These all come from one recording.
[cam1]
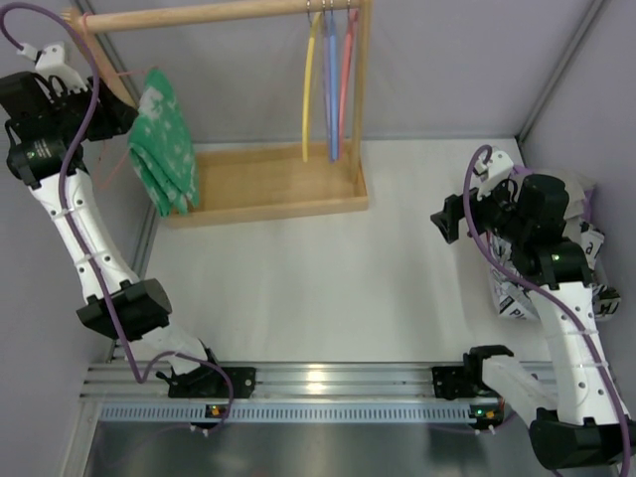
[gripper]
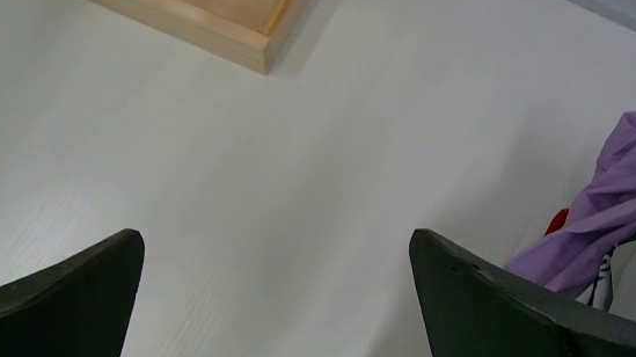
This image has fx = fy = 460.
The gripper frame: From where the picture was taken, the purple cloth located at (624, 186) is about 0.294 meters away.
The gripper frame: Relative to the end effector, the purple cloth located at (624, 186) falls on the right.
